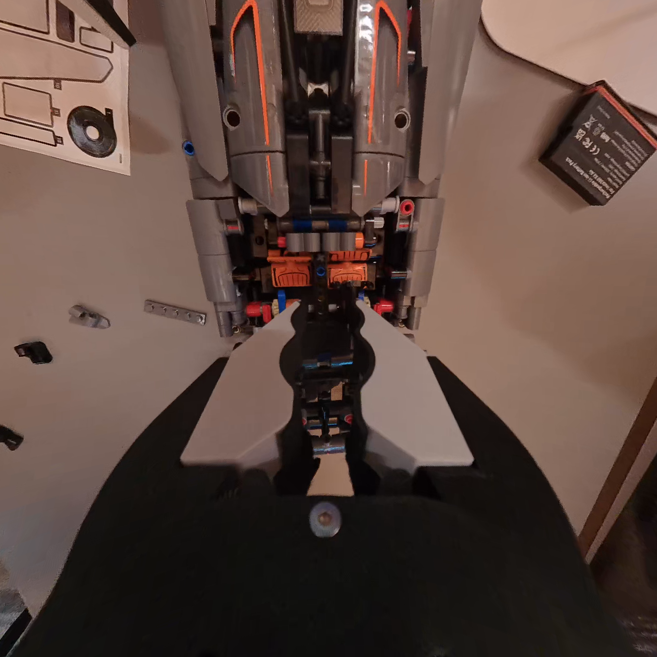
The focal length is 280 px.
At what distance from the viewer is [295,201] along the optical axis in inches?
4.34

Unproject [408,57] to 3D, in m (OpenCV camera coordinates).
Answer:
(0.029, -0.100, 0.101)

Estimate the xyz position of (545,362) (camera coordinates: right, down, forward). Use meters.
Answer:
(0.174, 0.027, 0.221)

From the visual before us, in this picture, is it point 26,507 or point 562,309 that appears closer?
point 562,309

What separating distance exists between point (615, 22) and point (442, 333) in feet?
0.62

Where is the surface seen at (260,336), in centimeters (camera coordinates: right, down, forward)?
(-2.5, 0.3, 10.3)

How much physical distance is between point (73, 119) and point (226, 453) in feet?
0.68

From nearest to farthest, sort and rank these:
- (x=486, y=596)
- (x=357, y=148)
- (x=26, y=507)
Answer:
1. (x=486, y=596)
2. (x=357, y=148)
3. (x=26, y=507)

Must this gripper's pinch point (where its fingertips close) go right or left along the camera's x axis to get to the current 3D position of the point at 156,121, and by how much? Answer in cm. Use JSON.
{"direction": "left", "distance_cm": 9.7}

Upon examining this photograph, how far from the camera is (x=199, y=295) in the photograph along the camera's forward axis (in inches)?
7.47

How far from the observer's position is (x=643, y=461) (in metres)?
0.26

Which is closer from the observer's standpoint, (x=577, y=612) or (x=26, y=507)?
(x=577, y=612)

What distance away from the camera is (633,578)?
269 mm

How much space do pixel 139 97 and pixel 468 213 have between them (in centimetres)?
20.4

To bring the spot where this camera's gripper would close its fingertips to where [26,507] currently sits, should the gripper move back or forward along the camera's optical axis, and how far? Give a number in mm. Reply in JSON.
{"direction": "forward", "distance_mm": 91}

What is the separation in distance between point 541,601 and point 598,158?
22.6 centimetres

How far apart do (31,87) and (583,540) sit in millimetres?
581

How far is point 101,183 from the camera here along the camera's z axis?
164 mm

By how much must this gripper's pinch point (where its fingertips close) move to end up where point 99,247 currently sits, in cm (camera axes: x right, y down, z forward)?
(-14.7, -3.7, 2.4)

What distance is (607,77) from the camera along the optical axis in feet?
0.51

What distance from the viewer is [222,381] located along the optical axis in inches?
3.30

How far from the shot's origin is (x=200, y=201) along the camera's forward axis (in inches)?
4.76

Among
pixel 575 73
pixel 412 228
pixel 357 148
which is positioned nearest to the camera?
pixel 357 148

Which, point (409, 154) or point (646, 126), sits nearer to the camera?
point (409, 154)

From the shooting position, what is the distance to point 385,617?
1.54 inches

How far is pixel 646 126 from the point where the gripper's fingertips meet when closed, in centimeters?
20.5

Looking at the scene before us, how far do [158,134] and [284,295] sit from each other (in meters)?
0.12
